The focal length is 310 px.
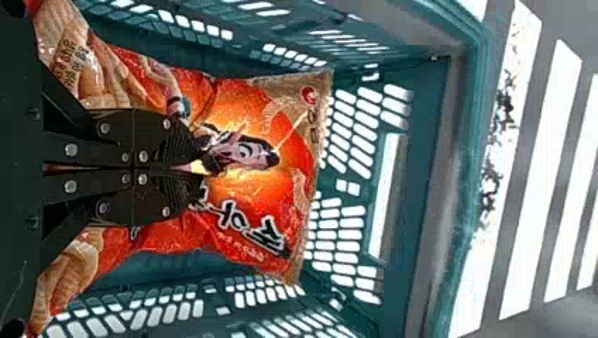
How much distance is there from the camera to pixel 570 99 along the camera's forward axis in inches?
102.40

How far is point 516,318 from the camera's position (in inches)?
104.14

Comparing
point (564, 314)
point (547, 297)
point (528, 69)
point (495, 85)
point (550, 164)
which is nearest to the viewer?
point (495, 85)

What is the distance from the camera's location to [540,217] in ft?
8.616

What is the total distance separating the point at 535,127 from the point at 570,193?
119.4 cm

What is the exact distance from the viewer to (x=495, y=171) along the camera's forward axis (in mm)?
2069

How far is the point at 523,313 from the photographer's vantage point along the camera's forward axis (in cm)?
272.3

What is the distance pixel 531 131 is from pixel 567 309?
98.88 inches

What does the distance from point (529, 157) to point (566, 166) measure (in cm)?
82.4

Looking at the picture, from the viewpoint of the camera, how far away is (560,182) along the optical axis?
9.024 ft

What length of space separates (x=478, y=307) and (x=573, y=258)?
1.942 meters

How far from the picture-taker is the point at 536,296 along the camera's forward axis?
2.836m

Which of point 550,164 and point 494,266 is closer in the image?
point 494,266

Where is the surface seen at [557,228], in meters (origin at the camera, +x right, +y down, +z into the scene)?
(2.467, 0.587, 2.890)

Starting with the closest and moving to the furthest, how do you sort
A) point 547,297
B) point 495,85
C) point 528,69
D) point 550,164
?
1. point 495,85
2. point 528,69
3. point 550,164
4. point 547,297

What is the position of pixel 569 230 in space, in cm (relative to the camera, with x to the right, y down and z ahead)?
(272.9, 63.6, 306.4)

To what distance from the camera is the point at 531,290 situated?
2.744 m

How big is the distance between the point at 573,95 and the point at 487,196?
1.490 m

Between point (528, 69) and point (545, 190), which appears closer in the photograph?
point (528, 69)

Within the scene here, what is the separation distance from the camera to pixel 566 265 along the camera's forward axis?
3164 mm

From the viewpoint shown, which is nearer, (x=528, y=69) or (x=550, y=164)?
(x=528, y=69)

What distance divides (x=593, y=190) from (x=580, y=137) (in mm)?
866

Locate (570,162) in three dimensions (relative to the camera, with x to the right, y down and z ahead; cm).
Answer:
(253.2, -4.6, 282.8)
